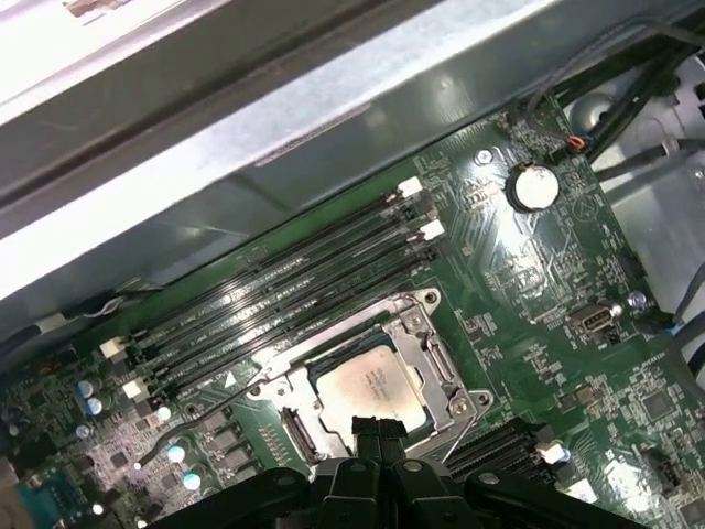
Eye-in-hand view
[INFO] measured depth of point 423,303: 20.8 centimeters
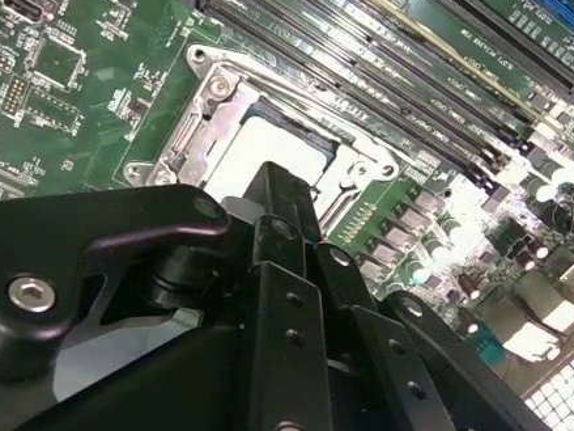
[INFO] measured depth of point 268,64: 20.4 centimeters
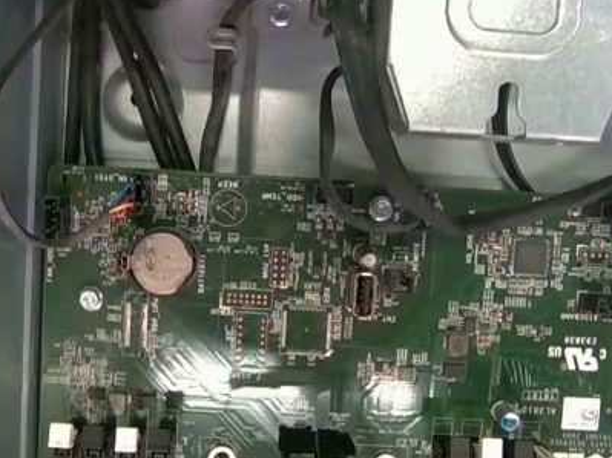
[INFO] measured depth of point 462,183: 22.0 centimeters
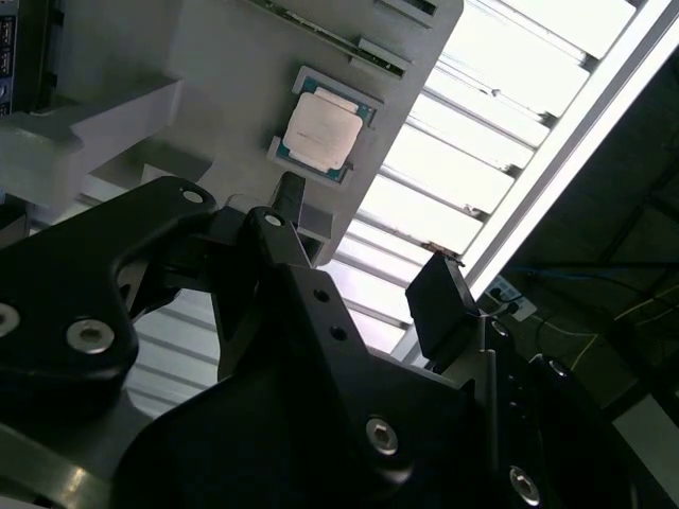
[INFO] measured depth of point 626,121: 106.8 centimeters
